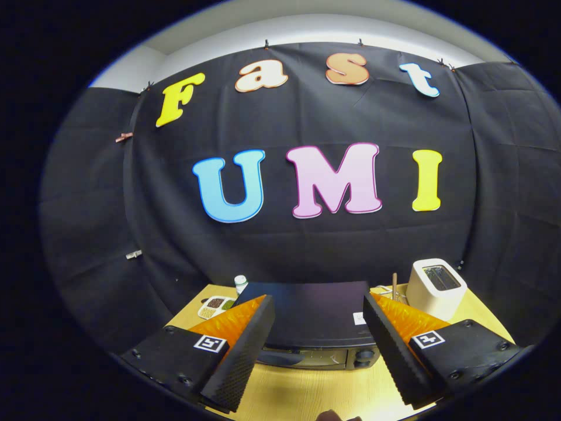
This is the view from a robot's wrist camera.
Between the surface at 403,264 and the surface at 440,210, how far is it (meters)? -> Roughly 0.361 m.
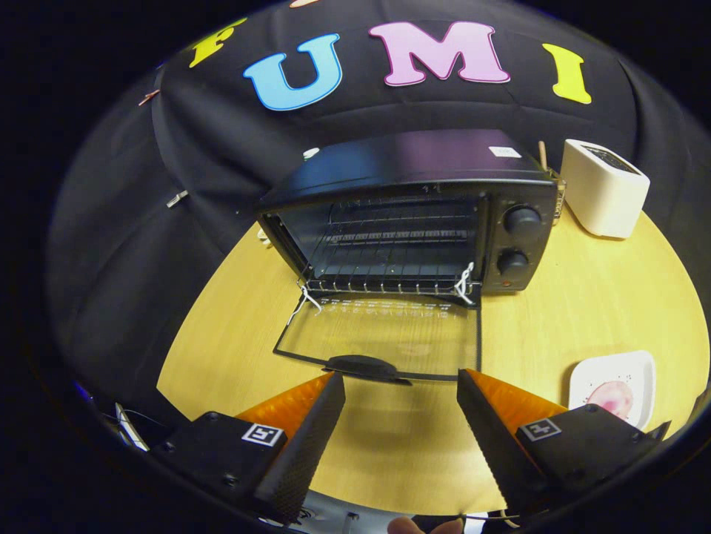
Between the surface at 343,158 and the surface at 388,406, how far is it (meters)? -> Roughly 0.377 m.
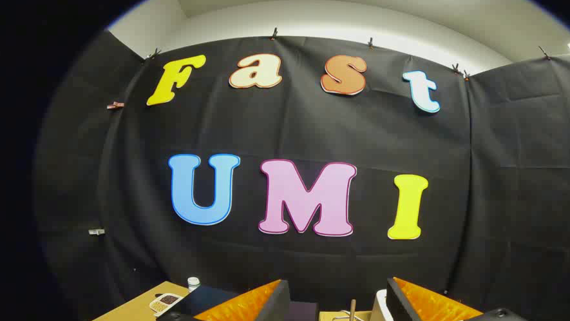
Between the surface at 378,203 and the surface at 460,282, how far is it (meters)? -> Roughly 0.671 m.
